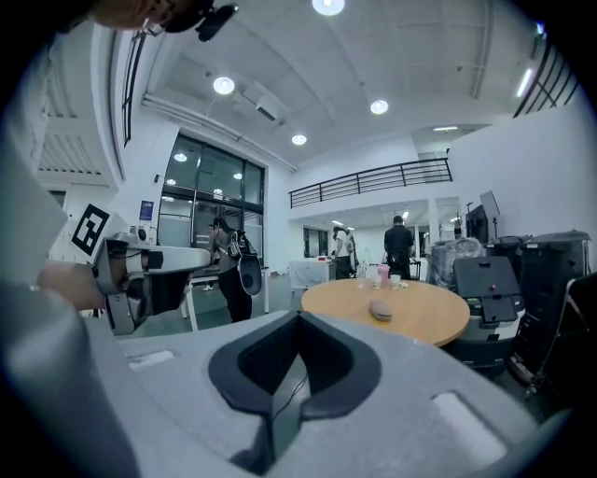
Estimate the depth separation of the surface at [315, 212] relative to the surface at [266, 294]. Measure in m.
Close to 3.35 m.

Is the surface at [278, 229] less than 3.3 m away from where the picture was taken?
nope

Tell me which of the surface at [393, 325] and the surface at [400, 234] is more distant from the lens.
Looks like the surface at [400, 234].

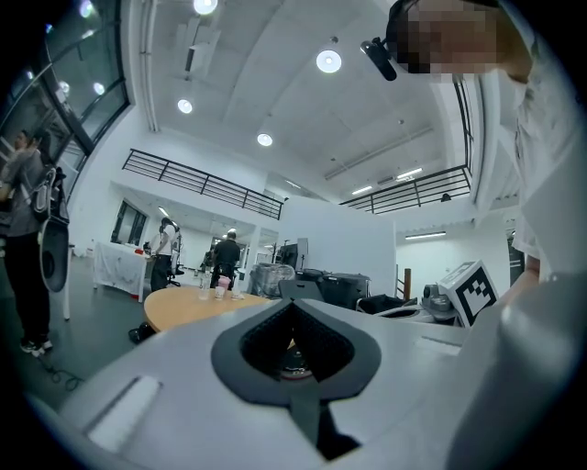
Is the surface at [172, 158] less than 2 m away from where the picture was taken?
nope

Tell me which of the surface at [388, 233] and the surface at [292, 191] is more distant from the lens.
Looks like the surface at [292, 191].

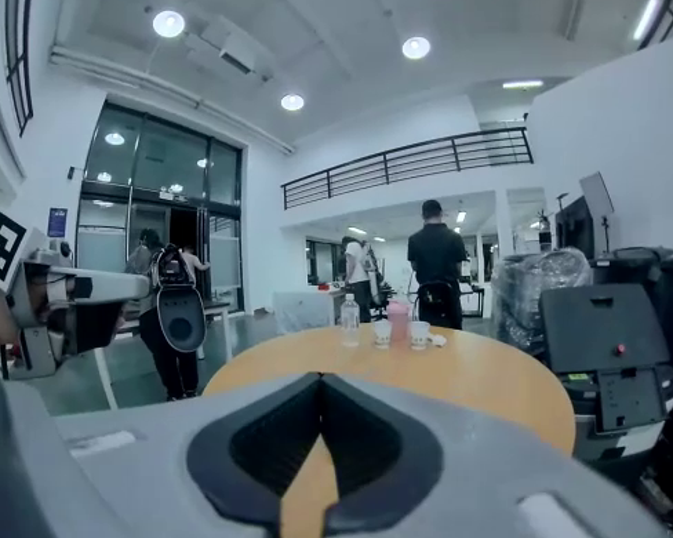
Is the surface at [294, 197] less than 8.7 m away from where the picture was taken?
yep

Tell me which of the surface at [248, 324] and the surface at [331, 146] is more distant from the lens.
Looks like the surface at [331, 146].

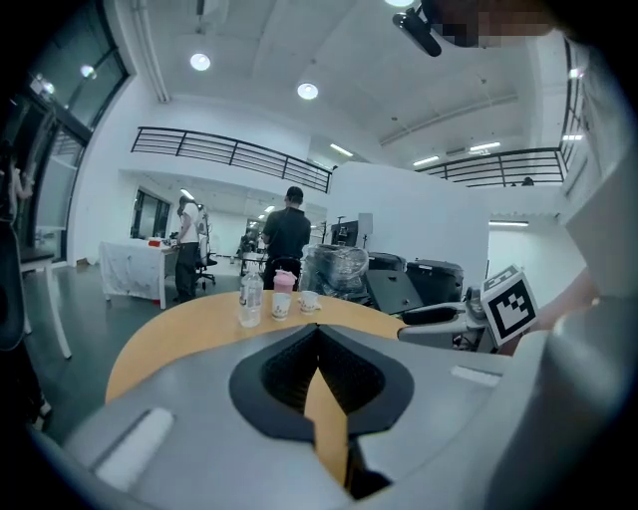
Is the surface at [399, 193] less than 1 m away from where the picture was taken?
nope

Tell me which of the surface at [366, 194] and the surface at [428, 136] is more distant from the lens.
Looks like the surface at [428, 136].

